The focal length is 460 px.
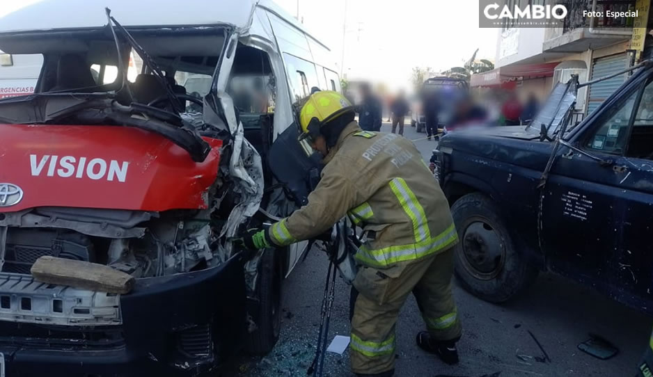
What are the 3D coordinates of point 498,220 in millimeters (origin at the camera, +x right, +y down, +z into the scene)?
(1382, 254, 3717)

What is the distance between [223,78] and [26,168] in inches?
46.7

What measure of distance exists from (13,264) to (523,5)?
837 inches

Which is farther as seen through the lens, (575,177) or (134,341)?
(575,177)

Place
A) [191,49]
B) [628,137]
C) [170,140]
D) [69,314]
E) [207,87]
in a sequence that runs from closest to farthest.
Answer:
[69,314]
[170,140]
[628,137]
[191,49]
[207,87]

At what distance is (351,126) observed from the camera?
2650mm

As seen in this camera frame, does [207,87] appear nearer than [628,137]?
No

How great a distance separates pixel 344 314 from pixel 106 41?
9.19ft

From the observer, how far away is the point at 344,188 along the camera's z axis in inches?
92.7

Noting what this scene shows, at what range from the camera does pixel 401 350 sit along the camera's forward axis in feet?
10.8

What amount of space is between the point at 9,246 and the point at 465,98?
505 inches

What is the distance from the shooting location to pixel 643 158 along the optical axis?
297cm

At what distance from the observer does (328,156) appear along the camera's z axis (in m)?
2.71

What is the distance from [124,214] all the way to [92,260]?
31cm

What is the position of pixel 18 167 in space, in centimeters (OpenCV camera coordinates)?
(-158, -11, 238)

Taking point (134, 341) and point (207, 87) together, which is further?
point (207, 87)

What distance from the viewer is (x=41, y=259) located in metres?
2.11

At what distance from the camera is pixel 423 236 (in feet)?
8.04

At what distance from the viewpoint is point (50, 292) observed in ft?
6.74

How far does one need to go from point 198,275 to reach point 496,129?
355cm

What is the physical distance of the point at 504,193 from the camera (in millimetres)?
3520

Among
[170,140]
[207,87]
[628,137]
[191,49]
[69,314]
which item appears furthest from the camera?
[207,87]

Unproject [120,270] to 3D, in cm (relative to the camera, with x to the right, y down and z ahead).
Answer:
(-101, 40, 227)
